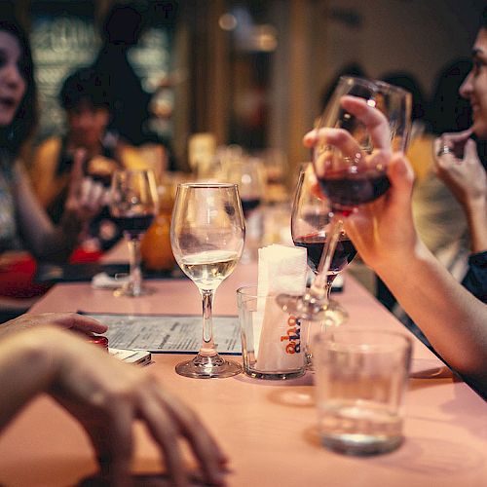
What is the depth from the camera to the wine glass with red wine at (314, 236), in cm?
121.3
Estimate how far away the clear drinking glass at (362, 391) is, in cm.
76.9
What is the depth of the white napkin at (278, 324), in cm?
105.2
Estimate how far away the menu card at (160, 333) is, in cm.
132.5
